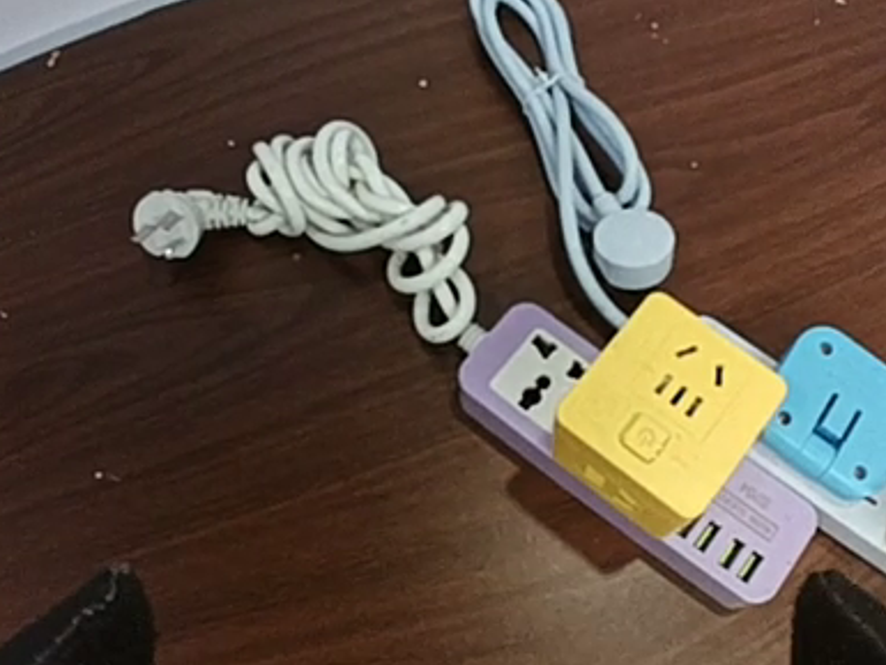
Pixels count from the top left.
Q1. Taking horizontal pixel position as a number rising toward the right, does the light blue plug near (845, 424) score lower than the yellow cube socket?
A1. no

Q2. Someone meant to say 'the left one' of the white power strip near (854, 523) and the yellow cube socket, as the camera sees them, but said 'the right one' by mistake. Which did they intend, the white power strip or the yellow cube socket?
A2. the yellow cube socket

